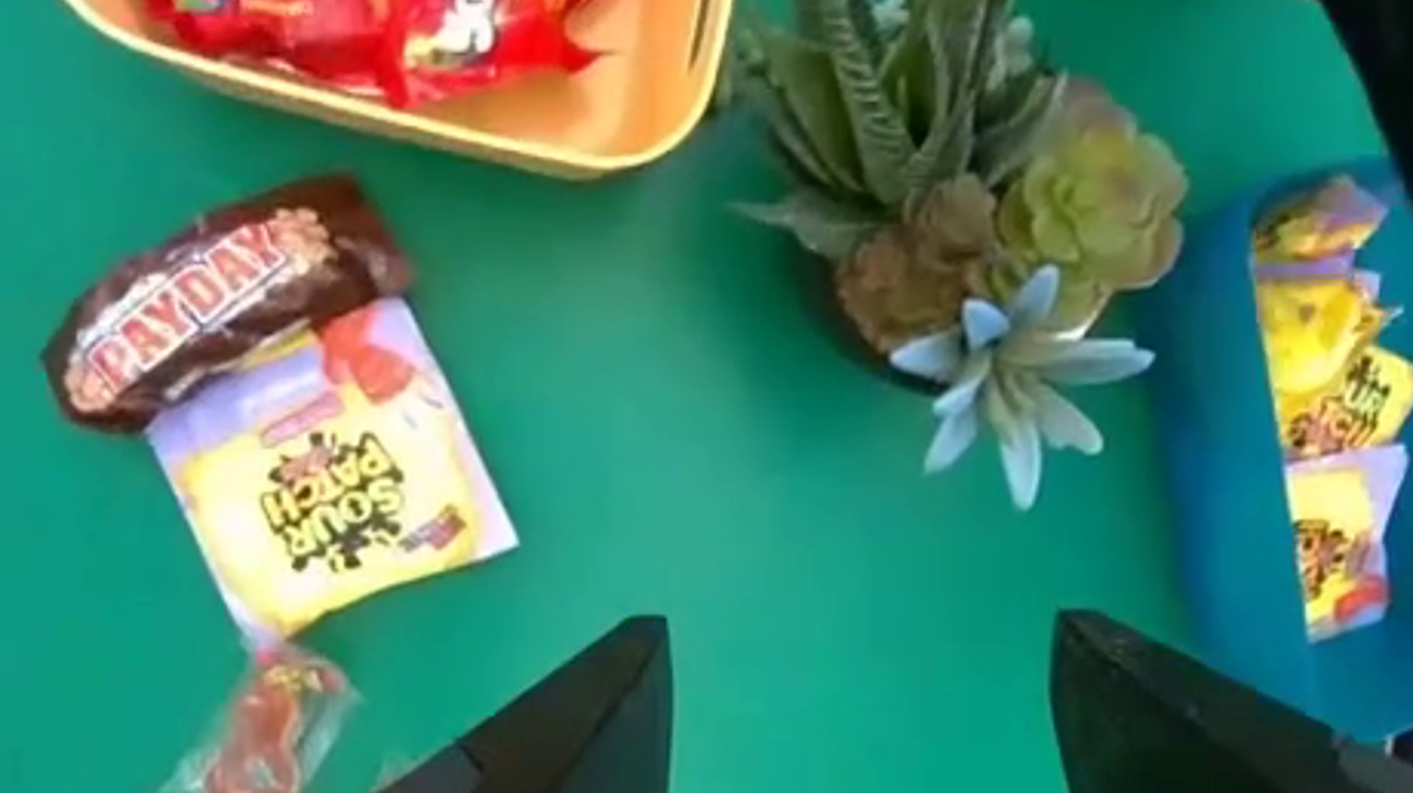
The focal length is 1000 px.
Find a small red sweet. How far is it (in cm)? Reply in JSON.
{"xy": [259, 739], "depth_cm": 28.8}
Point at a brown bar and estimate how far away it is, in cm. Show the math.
Position in the image: (213, 287)
Opposite edges: (50, 386), (379, 213)
Apparent size = √((379 − 50)² + (386 − 213)²) = 372 px
Physical size ≈ 9.6 cm
Distance from the camera = focal length × physical size ÷ apparent size = 1000 × 9.6 ÷ 372 = 25.8 cm
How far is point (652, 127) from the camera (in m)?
0.28
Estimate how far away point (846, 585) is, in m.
0.34
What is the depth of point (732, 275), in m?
0.32
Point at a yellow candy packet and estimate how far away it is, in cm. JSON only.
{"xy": [330, 477], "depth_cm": 28.4}
